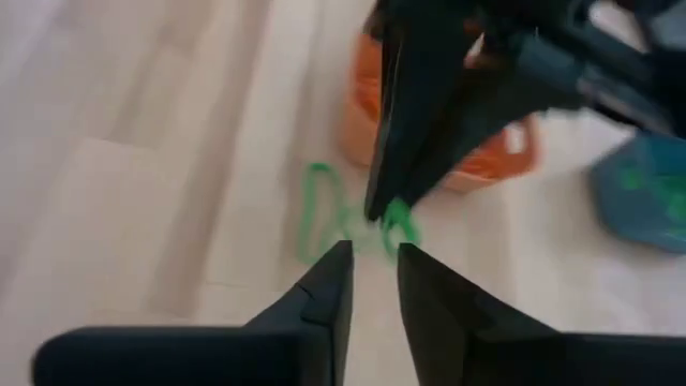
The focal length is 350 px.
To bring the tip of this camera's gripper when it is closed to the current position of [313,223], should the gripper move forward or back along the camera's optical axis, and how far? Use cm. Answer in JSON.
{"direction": "forward", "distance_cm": 13.6}

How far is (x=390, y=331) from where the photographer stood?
233 millimetres

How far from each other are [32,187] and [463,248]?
289mm

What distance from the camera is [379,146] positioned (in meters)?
0.133

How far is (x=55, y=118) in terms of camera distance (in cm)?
21.6

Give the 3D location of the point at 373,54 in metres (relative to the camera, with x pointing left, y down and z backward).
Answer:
(-0.022, -0.111, -0.275)

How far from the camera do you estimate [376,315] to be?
23.4 cm

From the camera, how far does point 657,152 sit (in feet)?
1.173

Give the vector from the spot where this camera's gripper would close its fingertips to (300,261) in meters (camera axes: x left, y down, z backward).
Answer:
(0.040, 0.025, -0.122)

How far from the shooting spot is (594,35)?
0.111 m

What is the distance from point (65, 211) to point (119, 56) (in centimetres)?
11.9

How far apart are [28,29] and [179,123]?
116 millimetres

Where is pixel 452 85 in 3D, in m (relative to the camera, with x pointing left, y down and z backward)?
(-0.035, -0.036, -0.112)

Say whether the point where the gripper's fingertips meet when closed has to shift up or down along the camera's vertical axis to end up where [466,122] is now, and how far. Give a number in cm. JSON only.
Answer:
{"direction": "up", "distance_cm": 4.3}

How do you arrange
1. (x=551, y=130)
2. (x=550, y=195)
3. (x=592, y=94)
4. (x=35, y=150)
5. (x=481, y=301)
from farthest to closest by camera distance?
(x=551, y=130) > (x=550, y=195) > (x=35, y=150) > (x=592, y=94) > (x=481, y=301)

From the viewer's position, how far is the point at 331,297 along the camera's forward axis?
0.068m

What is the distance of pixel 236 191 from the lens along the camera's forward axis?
0.775 ft

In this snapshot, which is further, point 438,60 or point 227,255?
point 227,255

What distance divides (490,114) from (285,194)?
0.161m

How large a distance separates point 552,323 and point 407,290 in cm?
24.9

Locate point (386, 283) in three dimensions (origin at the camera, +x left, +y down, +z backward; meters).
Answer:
(-0.029, 0.062, -0.245)

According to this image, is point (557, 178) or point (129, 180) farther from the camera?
point (557, 178)

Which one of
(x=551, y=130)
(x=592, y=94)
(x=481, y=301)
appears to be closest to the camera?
(x=481, y=301)

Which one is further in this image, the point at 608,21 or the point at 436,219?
the point at 608,21

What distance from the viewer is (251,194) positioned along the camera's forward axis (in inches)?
9.39

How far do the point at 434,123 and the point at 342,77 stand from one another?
0.200 metres

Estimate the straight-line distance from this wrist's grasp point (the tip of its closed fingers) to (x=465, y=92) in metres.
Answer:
0.065
